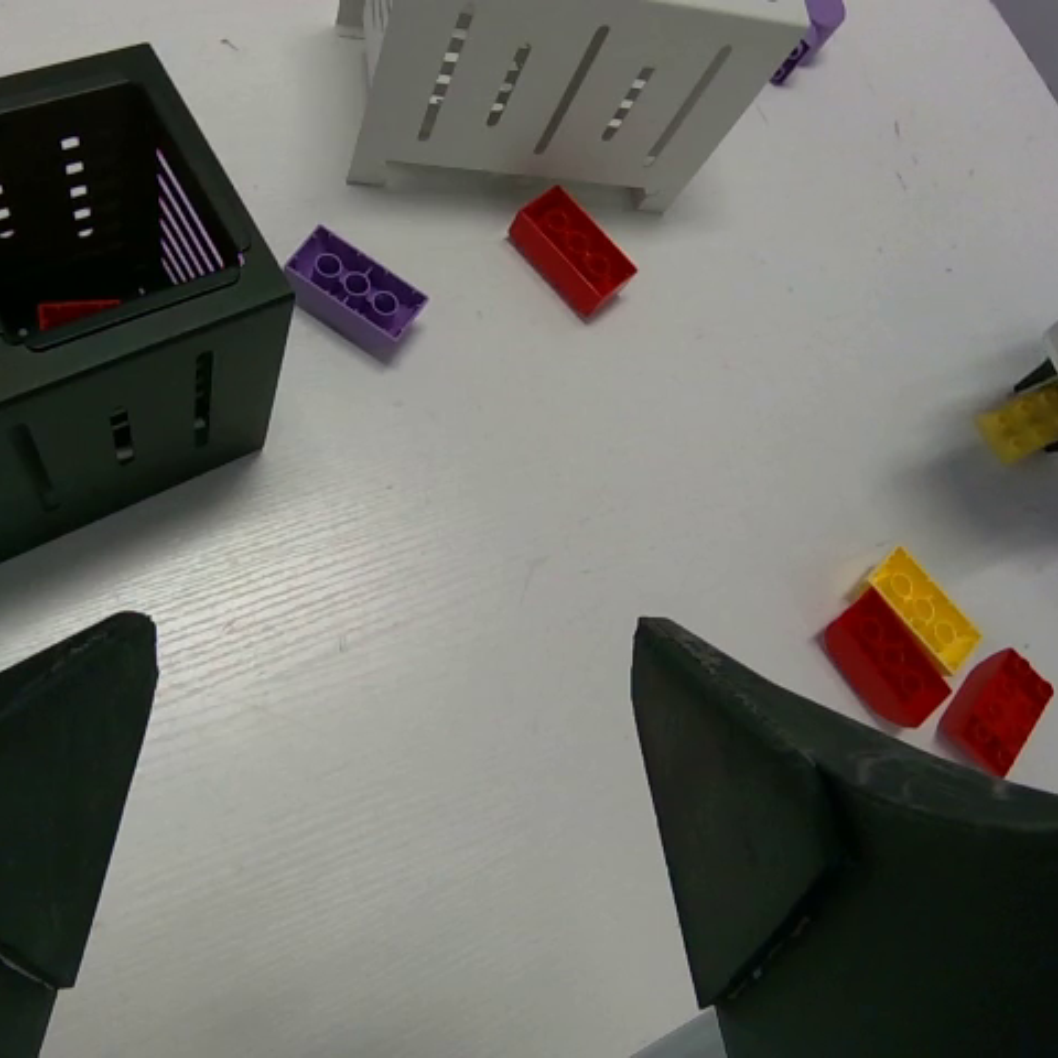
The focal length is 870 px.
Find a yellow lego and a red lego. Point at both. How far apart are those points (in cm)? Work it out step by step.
Yellow lego: pixel (924, 607), depth ~ 43.7 cm
Red lego: pixel (580, 263), depth ~ 45.7 cm
Gap across the image ~ 24.9 cm
Depth gap = 45.7 - 43.7 = 2.0 cm
Total distance = sqrt(gap across the image**2 + depth gap**2) = sqrt(24.9**2 + 2.0**2) = 25.0 cm
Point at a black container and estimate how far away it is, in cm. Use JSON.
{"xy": [7, 430], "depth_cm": 25.9}
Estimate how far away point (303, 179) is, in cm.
44.8
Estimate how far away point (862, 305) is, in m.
0.520
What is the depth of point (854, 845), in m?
0.072
